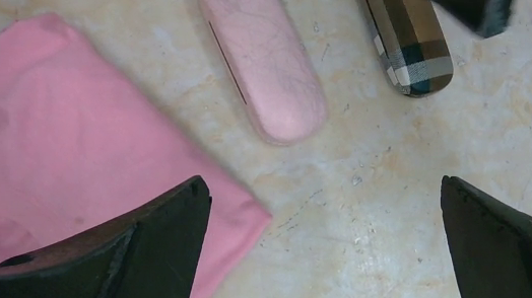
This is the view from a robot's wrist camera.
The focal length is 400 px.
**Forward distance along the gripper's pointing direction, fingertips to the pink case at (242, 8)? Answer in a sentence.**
In the pointing direction, the distance still to close between the jaws and the pink case at (242, 8) is 19.5 centimeters.

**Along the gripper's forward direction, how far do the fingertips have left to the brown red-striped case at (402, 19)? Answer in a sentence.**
For the fingertips to be even with the brown red-striped case at (402, 19), the arm must advance 22.4 centimeters.

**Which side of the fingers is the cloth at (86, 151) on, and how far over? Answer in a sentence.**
Relative to the jaws, the side-to-side position of the cloth at (86, 151) is 16.4 centimeters to the left.

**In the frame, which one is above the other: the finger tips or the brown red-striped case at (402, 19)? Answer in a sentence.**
The brown red-striped case at (402, 19) appears above the finger tips in the frame.

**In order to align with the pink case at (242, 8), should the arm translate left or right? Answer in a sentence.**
Horizontally, the pink case at (242, 8) is offset from the gripper to the left.

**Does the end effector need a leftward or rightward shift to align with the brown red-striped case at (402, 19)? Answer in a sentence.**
Relative to my fingers, the brown red-striped case at (402, 19) is on my right.

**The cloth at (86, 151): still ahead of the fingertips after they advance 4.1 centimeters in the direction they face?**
yes

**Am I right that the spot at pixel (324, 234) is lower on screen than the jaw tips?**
Yes.

